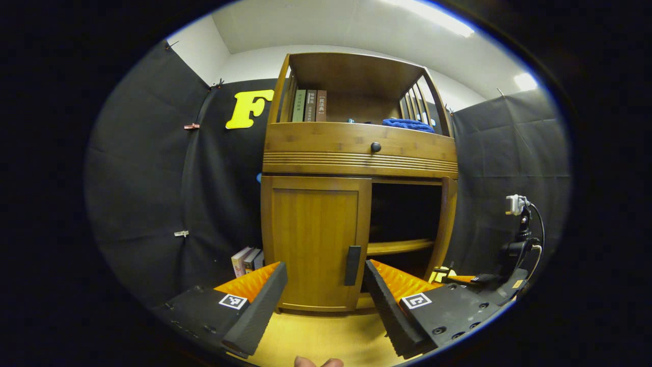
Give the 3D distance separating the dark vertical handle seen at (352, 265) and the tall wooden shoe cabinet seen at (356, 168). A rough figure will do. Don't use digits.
Two hundred eighty millimetres
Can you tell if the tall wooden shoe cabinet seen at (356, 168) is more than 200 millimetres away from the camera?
Yep
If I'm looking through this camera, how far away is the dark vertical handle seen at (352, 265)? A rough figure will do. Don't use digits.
Three hundred sixty-seven millimetres
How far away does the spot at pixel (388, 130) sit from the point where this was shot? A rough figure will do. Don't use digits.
Three hundred ninety-five millimetres
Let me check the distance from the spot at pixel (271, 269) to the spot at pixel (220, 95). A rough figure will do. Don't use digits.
One thousand two hundred thirty-seven millimetres
